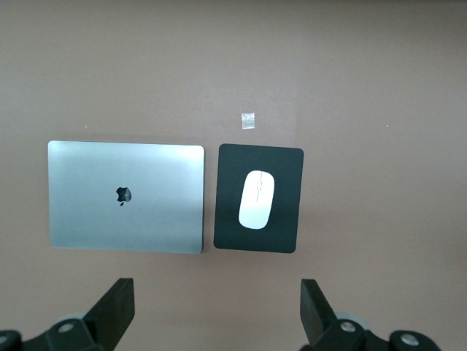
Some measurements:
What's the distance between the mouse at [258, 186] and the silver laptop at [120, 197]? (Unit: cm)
26.9 cm
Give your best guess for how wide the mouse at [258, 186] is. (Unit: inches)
2.3 in
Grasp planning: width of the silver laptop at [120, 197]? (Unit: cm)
21.0 cm
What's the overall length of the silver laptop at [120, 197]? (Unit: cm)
30.8 cm
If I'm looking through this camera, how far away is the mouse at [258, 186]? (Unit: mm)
547 mm
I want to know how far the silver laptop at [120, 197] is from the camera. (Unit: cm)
55.0 cm
